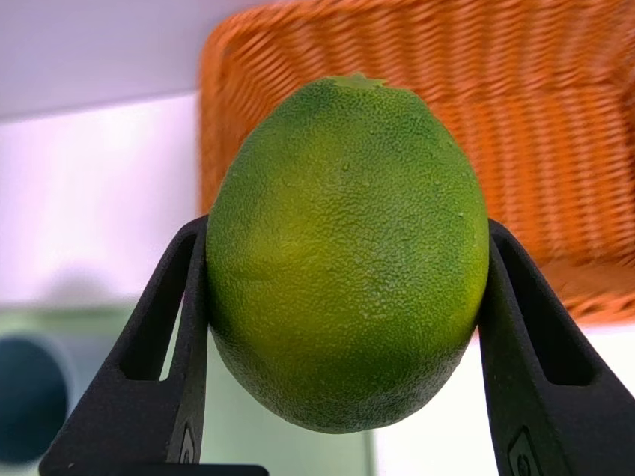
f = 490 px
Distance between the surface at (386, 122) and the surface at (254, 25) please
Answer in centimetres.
Around 23.6 cm, point to point.
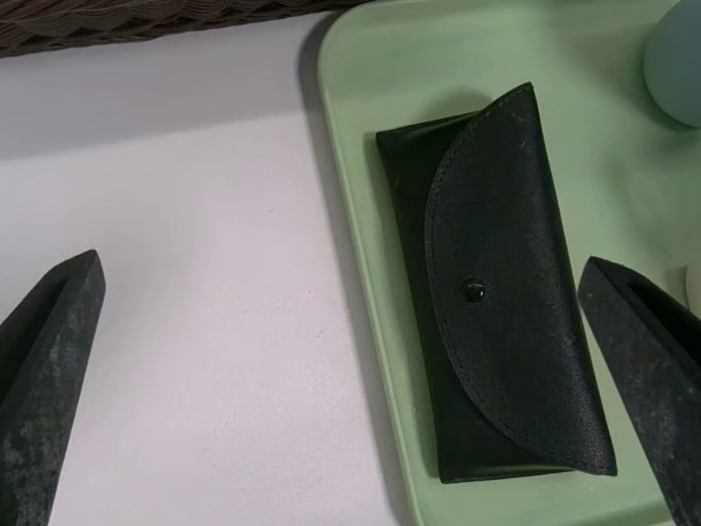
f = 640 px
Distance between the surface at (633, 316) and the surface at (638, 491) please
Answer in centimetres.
Around 24.2 cm, point to point.
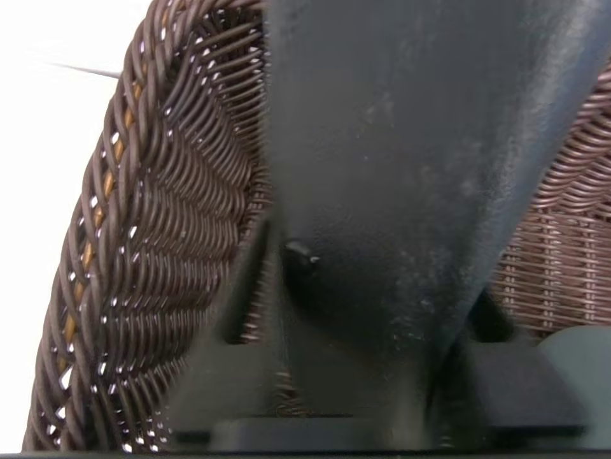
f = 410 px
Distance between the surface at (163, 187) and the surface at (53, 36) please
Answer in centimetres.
Around 15.9 cm, point to point.
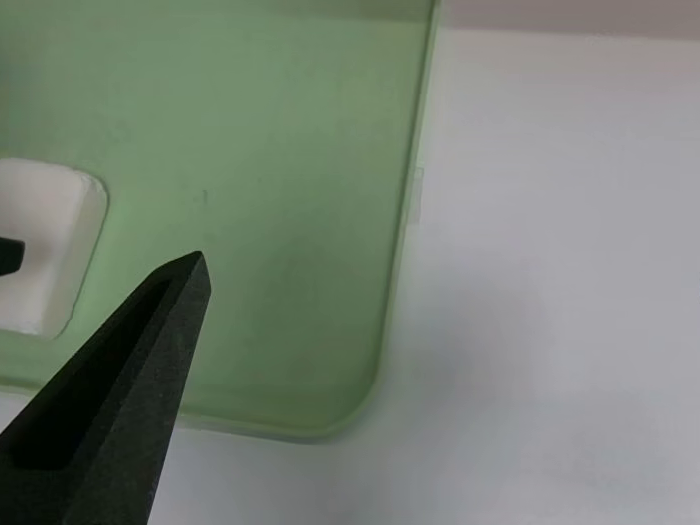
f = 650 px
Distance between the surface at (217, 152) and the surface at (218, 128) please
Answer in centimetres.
Around 1.5 cm, point to point.
